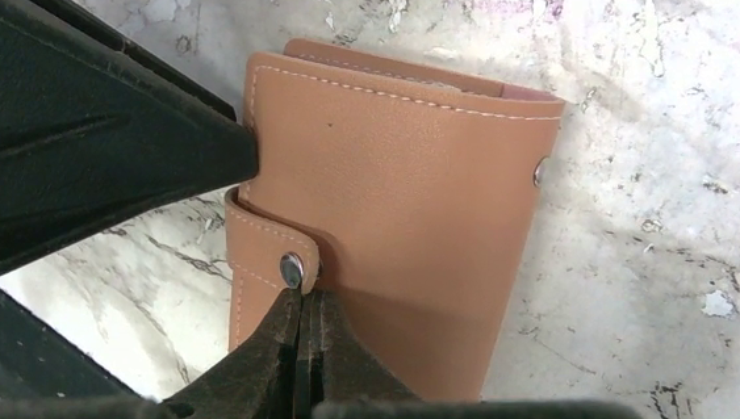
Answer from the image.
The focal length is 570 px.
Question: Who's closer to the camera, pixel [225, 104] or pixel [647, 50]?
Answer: Pixel [647, 50].

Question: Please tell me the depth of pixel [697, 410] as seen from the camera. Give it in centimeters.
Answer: Around 14.1 centimetres.

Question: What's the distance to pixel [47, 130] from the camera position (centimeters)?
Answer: Around 11.8 centimetres.

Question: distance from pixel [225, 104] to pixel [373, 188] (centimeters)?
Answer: Around 5.3 centimetres.

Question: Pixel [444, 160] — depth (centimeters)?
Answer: Around 12.5 centimetres.

